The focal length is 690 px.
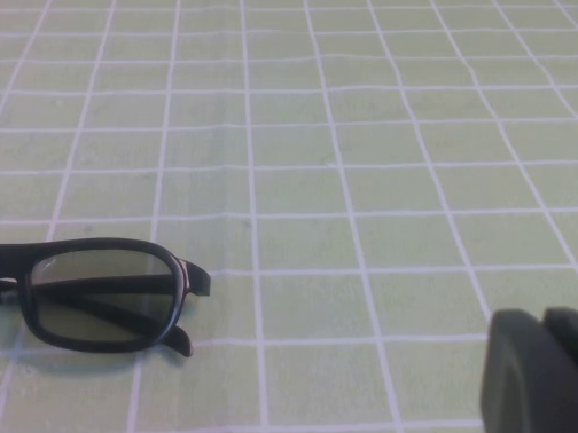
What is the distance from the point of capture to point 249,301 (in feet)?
0.992

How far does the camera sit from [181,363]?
0.902ft

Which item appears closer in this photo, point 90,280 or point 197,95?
point 90,280

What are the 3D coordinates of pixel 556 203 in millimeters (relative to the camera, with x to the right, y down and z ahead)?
(138, -7, 364)

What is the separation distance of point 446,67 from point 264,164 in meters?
0.168

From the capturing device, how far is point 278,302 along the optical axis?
0.302 meters

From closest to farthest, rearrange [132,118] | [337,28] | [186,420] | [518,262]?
[186,420], [518,262], [132,118], [337,28]

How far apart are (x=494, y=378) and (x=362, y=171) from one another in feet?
0.886

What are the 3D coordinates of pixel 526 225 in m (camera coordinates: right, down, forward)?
(0.118, 0.004, 0.350)

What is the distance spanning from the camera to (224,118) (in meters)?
0.417

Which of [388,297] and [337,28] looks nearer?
[388,297]

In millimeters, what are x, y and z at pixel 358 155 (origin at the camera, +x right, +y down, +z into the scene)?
(39, -34, 391)

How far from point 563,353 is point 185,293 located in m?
0.192

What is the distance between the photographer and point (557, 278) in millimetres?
322

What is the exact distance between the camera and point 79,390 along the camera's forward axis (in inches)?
10.40

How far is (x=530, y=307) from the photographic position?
1.008ft

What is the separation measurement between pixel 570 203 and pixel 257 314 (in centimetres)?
17.9

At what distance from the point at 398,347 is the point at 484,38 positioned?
303 millimetres

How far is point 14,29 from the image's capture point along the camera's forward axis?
0.500 meters

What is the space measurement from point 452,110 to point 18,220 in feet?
0.847

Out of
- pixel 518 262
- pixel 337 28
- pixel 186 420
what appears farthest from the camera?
pixel 337 28

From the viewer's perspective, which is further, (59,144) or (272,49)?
(272,49)

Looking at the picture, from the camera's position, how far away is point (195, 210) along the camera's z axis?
13.73 inches
